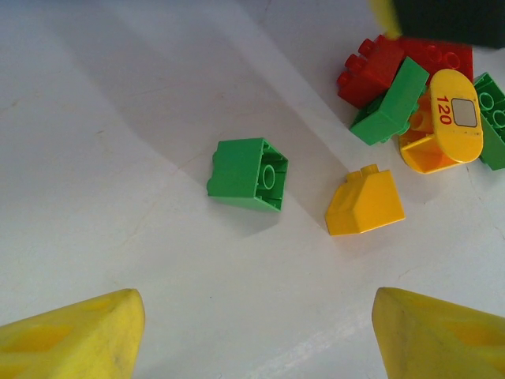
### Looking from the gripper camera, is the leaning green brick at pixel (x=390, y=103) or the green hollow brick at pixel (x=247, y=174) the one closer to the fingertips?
The green hollow brick.

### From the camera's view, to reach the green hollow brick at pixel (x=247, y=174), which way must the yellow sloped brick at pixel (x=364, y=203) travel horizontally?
Left.

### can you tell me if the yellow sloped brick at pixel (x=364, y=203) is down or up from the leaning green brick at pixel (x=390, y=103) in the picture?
Down.

